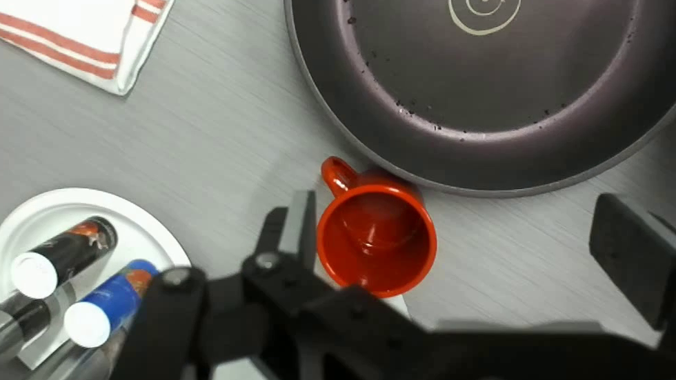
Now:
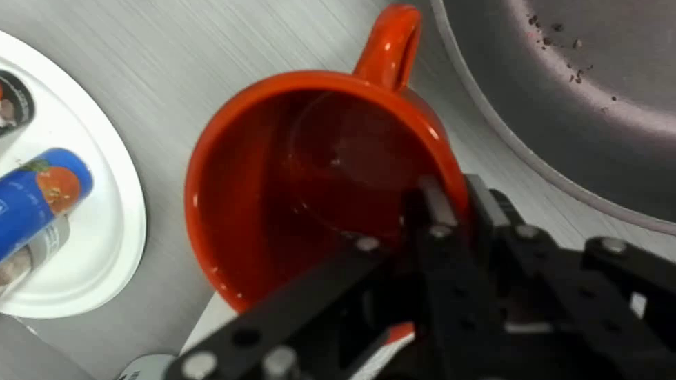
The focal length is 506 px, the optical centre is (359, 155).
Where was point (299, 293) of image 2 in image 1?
on the gripper
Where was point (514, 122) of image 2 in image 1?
[396, 158]
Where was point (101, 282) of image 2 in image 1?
hidden
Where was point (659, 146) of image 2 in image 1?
[501, 153]
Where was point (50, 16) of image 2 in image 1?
[121, 175]
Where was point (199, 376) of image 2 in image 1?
on the gripper
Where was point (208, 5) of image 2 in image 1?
[213, 143]
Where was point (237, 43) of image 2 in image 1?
[234, 160]
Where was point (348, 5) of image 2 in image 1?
[293, 120]
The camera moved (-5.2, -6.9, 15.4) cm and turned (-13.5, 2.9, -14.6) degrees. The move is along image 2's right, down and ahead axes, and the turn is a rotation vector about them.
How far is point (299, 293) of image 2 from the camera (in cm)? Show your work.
Match in image 1: it moves with the camera, so can't triangulate
Depth by eye ≈ 10.3 cm
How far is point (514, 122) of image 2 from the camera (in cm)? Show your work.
Match in image 1: (396, 158)
Lens distortion: small
With the camera's turn undone = (396, 158) rotated by (13.5, -2.9, 14.6) degrees = (384, 44)
Parallax in x = 384 − 514 = -130 px
Pixels from centre = 384 − 359 = 25 px
Depth = (focal length × move right − pixels from centre × move ahead) ÷ parallax = (506 × (-5.2) − 25 × 15.4) ÷ (-130) = (-2631.2 − 385) ÷ (-130) = -3016.2 ÷ (-130) = 23.2 cm
